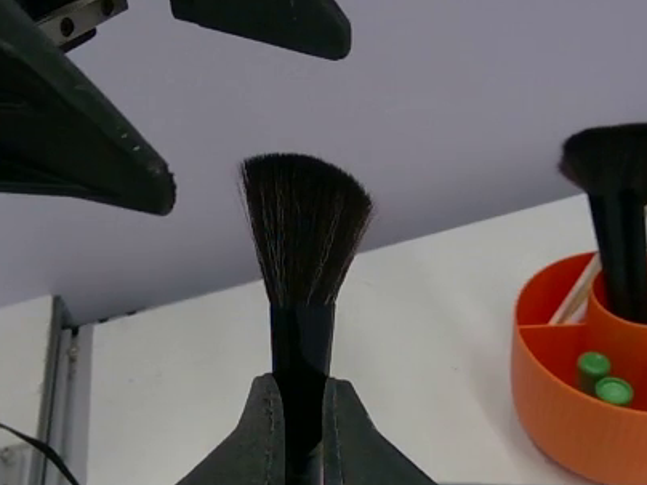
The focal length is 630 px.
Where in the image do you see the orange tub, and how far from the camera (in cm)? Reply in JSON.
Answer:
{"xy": [623, 423], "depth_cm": 34.1}

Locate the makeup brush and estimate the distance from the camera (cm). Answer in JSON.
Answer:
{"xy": [303, 236], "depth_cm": 13.0}

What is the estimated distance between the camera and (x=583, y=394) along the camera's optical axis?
0.370 m

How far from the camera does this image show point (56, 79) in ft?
0.463

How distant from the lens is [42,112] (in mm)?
146

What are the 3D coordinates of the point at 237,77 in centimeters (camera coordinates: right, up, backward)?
(-7.6, 14.4, -56.7)

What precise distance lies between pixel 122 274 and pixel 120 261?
0.63 inches

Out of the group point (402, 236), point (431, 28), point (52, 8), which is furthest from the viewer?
point (402, 236)

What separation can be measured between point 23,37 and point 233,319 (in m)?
0.462

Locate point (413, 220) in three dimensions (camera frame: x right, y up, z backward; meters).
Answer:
(0.098, 0.023, -0.695)

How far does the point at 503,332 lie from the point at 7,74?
1.502 ft

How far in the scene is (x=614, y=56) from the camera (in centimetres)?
65.2

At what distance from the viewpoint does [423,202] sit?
2.254 ft

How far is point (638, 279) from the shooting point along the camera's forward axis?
15.05 inches

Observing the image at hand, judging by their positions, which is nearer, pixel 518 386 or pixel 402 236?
pixel 518 386

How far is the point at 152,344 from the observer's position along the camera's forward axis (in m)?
0.572

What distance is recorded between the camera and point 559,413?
37.0 cm

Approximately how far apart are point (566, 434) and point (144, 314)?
1.328 feet

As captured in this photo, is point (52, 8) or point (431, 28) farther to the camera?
point (431, 28)
